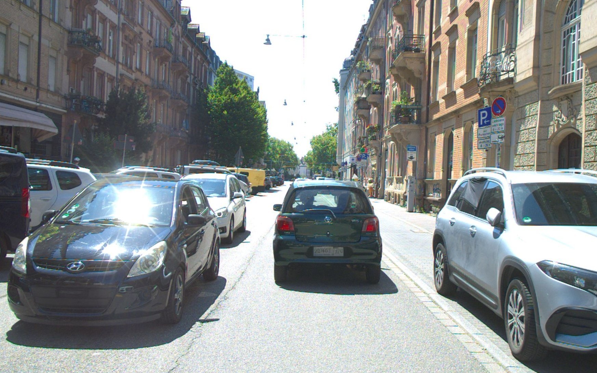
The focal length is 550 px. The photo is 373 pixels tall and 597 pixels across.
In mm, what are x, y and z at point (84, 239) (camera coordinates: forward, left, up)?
(5939, 2295, -546)

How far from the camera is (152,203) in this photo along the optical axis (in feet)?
28.8

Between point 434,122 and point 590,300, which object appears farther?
point 434,122

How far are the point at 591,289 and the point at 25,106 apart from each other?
28323 millimetres

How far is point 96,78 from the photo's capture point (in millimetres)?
36344

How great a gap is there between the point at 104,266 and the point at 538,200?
18.4 feet

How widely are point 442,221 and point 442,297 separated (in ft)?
3.57

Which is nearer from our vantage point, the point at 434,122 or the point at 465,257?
the point at 465,257

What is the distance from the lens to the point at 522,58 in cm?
1494

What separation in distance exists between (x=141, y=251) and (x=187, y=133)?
2150 inches

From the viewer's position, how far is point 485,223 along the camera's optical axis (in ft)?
20.3

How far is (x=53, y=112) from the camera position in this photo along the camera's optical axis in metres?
30.1

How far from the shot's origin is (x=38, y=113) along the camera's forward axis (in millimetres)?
27611

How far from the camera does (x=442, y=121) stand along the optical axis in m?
24.6

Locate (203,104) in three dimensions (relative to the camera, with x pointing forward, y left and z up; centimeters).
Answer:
(6171, 1066, 871)

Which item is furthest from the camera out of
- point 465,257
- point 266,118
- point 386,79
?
point 266,118

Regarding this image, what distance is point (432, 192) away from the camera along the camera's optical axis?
85.4ft

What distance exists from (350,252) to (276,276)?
1128mm

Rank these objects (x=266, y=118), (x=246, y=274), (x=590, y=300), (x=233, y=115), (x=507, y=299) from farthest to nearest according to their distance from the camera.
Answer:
1. (x=266, y=118)
2. (x=233, y=115)
3. (x=246, y=274)
4. (x=507, y=299)
5. (x=590, y=300)

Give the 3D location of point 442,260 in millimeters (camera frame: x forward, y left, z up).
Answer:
(7671, -2006, -974)

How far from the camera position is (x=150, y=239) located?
5893mm

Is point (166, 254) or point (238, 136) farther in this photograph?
point (238, 136)

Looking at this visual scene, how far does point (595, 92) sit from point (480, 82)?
6262 millimetres
